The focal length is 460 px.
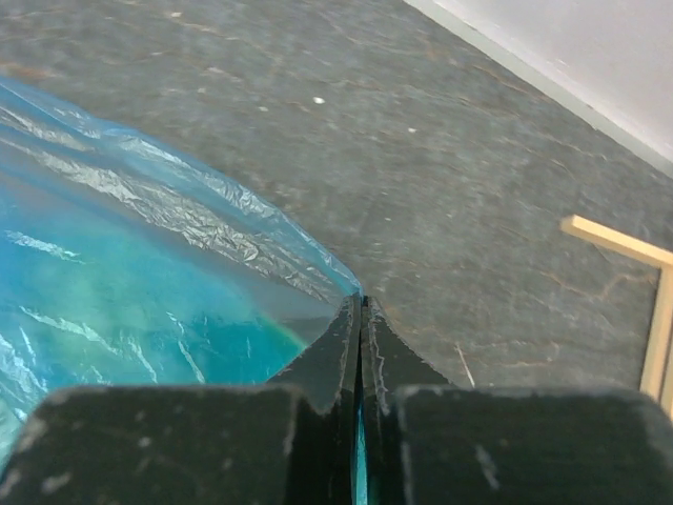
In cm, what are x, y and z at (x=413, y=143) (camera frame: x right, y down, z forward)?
(8.0, -11.1, 46.1)

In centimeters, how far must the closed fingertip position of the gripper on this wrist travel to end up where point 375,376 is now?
6.7

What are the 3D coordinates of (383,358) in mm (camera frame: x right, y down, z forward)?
(10, 21, 91)

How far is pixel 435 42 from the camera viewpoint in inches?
18.85

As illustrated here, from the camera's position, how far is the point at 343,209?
1.454 ft

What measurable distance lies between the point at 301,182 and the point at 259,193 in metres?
0.041

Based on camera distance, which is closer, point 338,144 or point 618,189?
point 338,144

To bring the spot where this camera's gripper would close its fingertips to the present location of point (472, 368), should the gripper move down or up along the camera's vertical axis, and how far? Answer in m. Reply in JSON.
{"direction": "down", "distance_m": 0.097}

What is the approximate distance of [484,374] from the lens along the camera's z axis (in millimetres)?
440

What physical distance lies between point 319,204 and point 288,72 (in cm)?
13.7

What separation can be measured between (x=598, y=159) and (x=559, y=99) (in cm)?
8.0

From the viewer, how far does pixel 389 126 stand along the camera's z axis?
0.460m

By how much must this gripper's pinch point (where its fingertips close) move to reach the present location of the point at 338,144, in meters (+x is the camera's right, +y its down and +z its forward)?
(-0.006, -0.124, 0.301)

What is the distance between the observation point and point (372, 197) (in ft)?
1.472

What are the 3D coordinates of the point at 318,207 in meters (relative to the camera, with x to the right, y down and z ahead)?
(-0.017, -0.043, 0.440)

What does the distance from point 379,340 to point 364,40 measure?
0.439 metres

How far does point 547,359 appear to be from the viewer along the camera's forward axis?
450 millimetres

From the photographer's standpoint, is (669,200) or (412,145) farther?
(669,200)

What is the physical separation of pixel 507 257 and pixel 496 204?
0.056m

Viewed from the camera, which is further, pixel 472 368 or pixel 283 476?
pixel 472 368

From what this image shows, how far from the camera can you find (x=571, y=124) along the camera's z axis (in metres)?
0.488

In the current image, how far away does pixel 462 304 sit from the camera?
1.464 feet

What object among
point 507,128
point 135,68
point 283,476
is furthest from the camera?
point 507,128

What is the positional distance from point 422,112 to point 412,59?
0.058 m

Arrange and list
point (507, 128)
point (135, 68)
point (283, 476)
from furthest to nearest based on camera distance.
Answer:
point (507, 128) → point (135, 68) → point (283, 476)

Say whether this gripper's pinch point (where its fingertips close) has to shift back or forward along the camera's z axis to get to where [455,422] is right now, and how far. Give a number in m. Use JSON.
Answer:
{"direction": "back", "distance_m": 0.118}

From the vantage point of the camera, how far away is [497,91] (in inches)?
18.95
